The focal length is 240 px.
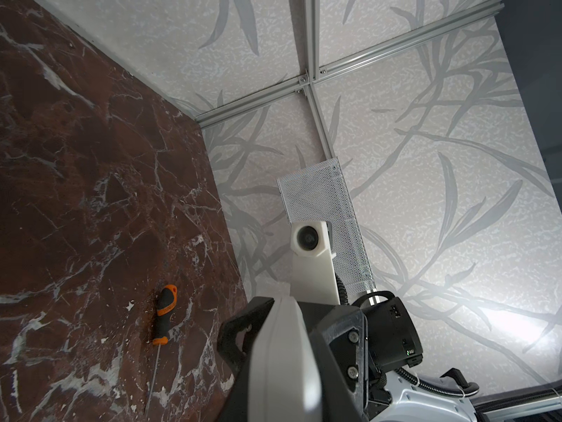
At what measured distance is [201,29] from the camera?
0.49 m

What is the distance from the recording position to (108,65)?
1.382 ft

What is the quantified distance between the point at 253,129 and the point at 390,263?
0.59 meters

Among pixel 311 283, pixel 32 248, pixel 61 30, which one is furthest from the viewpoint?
pixel 61 30

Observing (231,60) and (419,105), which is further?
(419,105)

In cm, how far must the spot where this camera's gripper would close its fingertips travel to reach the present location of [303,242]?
13.8

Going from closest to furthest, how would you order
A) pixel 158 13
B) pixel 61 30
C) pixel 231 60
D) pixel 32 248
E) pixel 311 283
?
pixel 311 283 < pixel 32 248 < pixel 61 30 < pixel 158 13 < pixel 231 60

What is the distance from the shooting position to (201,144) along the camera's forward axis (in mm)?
718

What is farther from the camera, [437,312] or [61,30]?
[437,312]

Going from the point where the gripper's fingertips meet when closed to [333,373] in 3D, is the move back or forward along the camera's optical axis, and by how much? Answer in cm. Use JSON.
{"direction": "back", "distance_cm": 2.1}

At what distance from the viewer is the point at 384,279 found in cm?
71.6

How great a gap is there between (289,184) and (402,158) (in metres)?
0.36

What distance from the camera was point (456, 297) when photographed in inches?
26.87

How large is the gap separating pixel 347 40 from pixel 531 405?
3.482 ft

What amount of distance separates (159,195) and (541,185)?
100.0 centimetres

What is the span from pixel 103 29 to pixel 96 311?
444mm

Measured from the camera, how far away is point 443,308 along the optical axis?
27.08 inches

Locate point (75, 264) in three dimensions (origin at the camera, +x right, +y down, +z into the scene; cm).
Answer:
(-23.1, 5.7, 27.6)

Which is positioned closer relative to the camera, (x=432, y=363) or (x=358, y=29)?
(x=358, y=29)

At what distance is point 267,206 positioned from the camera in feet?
2.54

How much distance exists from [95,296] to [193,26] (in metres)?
0.48

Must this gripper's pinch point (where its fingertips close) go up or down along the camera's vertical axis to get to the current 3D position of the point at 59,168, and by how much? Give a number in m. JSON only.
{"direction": "up", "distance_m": 0.098}

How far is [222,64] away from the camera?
1.978 feet

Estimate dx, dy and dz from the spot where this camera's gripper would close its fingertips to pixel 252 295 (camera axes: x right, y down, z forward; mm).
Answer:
(-95, 206, 682)

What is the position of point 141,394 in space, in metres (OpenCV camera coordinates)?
(-0.176, 0.217, 0.307)

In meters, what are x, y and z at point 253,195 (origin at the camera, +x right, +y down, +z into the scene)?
(-0.087, -0.048, 0.781)

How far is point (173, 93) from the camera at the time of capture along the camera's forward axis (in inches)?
25.36
